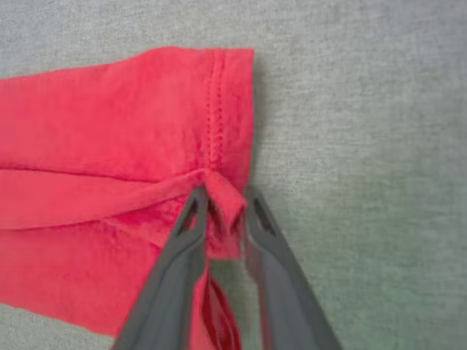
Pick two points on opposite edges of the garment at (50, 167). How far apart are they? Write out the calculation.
Real span ≈ 13.5 cm
Edges: (50, 72), (50, 316)
Span in the image = 316 - 72 = 244 px
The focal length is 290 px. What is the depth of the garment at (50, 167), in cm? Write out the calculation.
Depth = focal length × real span / span in the image = 290 × 13.5 / 244 = 16.0 cm
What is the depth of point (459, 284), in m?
0.096
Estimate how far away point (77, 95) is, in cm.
14.6
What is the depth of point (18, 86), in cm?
16.7
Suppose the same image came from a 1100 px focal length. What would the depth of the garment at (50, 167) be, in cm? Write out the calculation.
Depth = focal length × real span / span in the image = 1100 × 13.5 / 244 = 60.9 cm
